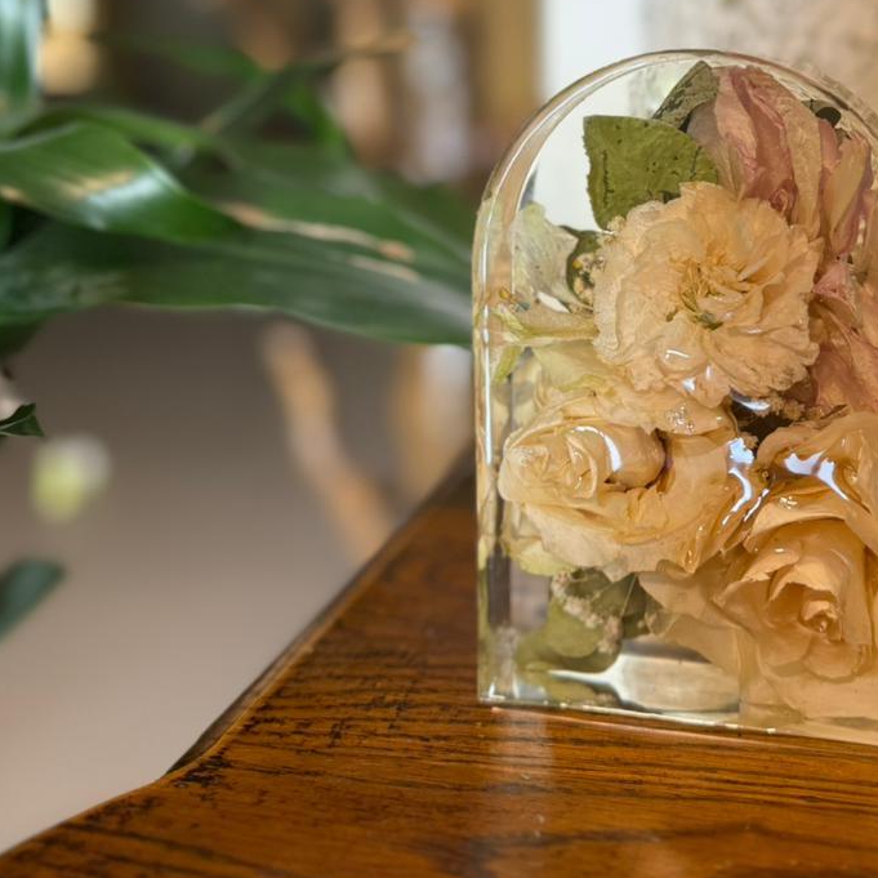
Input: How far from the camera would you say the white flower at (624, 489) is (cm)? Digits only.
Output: 34.3
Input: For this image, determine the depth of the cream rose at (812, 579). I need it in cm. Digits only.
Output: 33.8
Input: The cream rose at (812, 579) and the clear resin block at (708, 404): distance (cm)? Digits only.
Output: 4.3
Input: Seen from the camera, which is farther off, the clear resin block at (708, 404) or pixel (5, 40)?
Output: pixel (5, 40)
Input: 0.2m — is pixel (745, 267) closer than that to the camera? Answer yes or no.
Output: No
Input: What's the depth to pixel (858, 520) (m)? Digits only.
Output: 0.344
